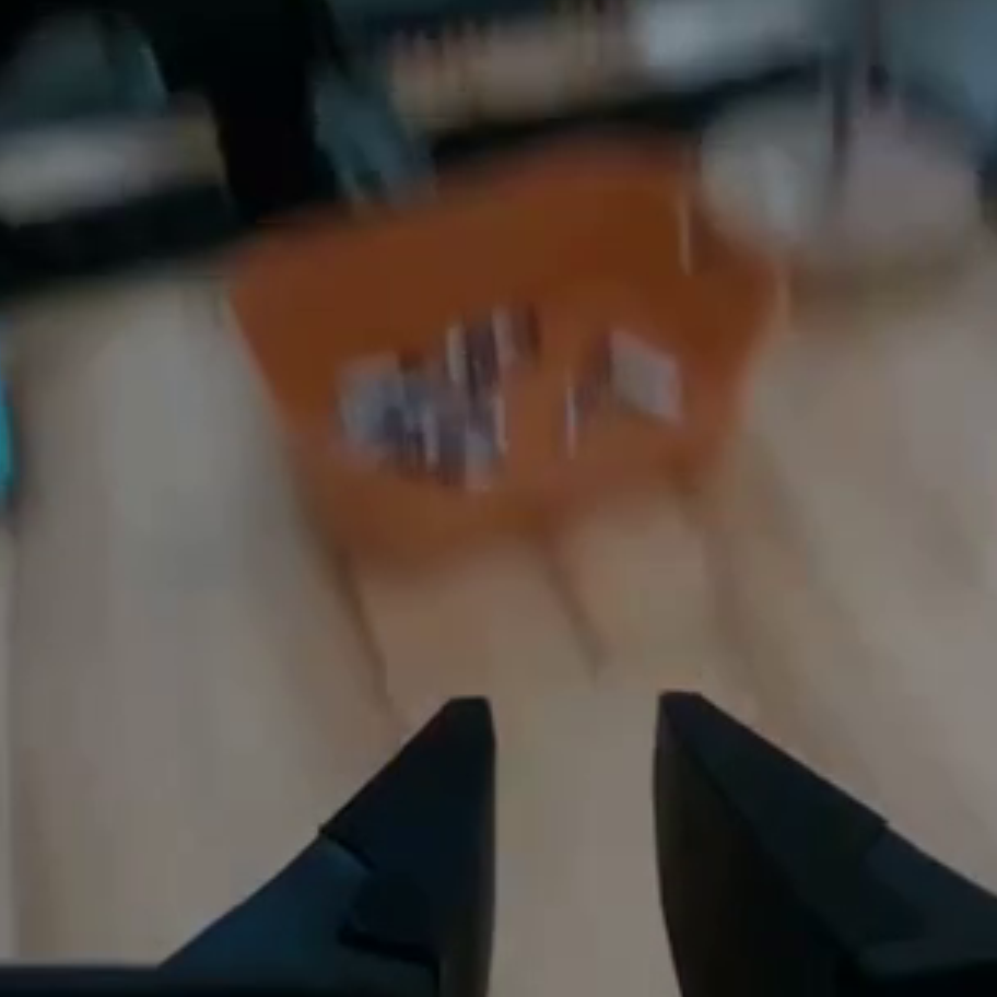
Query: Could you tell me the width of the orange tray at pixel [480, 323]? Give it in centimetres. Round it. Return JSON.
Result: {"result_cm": 22}
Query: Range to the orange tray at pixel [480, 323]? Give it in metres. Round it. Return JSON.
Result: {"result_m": 0.51}
